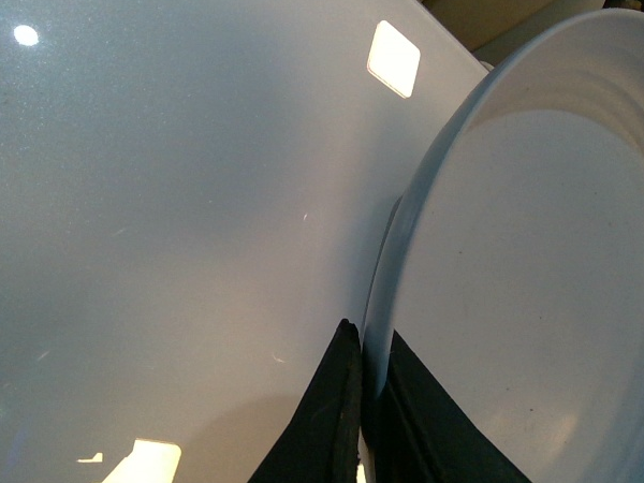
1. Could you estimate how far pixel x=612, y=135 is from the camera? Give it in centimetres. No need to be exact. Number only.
16
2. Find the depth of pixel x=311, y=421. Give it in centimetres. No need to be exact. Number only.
7
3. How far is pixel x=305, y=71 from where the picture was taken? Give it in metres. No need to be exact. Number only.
0.44
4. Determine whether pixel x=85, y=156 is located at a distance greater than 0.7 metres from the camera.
no
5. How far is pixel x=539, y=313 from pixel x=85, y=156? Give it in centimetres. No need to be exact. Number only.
31
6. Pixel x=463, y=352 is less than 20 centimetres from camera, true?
yes
